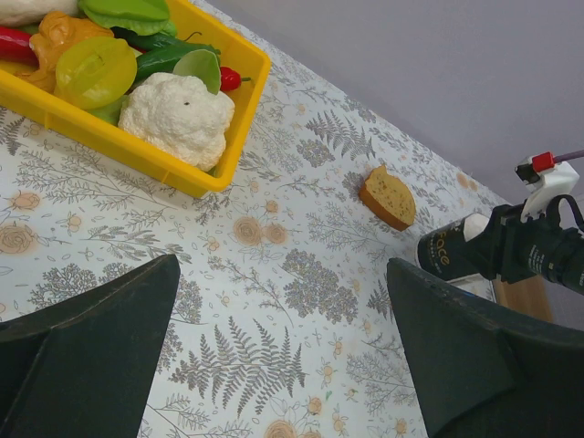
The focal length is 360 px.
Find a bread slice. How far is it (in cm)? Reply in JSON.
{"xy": [384, 193], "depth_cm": 59.1}
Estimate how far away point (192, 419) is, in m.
0.339
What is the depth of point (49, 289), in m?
0.319
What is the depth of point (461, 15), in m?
0.562
